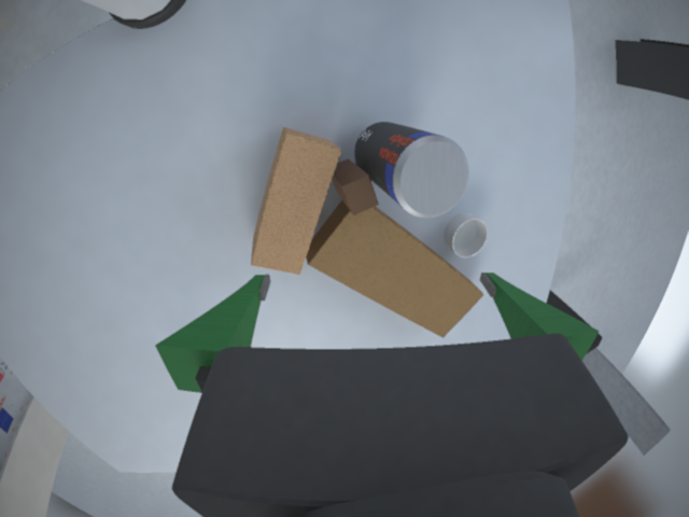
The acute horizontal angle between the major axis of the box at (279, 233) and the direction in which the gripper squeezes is 71°.
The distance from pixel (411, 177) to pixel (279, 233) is 13 cm.
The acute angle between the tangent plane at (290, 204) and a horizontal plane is 0°.
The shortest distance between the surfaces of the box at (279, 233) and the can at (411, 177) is 3 cm.
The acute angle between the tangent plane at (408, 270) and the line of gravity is 90°.
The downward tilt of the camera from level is 58°.
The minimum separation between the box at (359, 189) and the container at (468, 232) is 13 cm.
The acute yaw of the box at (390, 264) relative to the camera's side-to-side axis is 38°.
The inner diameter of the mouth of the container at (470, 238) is 5 cm.
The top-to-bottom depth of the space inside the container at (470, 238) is 2 cm.
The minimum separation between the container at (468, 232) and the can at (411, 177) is 10 cm.
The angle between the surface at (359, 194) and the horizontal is 0°.
